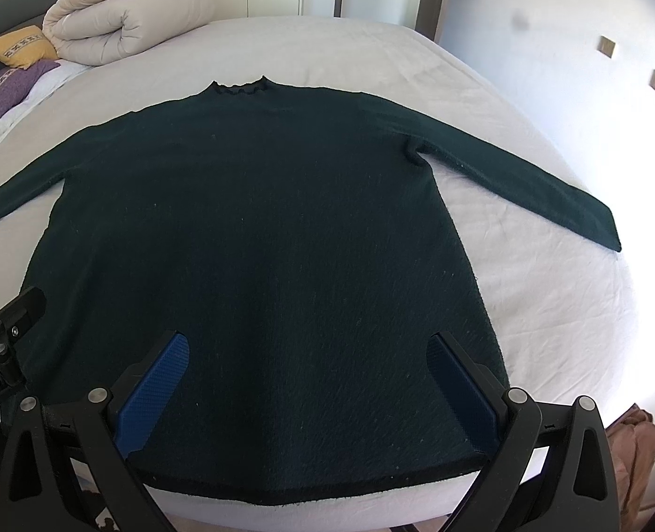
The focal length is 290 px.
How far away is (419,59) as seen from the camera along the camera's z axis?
1.926 feet

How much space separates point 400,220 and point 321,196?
0.081 m

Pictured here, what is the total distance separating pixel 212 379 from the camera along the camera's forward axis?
0.595 feet

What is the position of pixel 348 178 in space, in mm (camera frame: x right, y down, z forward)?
(23, -93, 301)

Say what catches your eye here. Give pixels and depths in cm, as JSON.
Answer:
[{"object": "dark green sweater", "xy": [268, 239], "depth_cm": 25.0}]

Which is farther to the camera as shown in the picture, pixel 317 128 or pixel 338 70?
pixel 338 70

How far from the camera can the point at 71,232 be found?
232 mm

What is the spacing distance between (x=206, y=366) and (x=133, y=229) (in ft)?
0.537

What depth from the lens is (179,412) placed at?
0.164 meters

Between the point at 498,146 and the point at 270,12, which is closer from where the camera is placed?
the point at 498,146

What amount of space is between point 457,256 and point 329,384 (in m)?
0.169

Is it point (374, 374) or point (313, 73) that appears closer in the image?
point (374, 374)

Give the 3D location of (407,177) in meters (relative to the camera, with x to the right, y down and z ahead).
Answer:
(0.092, -0.100, 0.312)

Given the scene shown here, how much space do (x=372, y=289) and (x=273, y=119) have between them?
0.272 metres

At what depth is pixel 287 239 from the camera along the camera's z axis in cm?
25.2

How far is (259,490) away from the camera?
0.140 m

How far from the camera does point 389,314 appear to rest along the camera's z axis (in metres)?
0.222

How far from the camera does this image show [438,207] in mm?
294
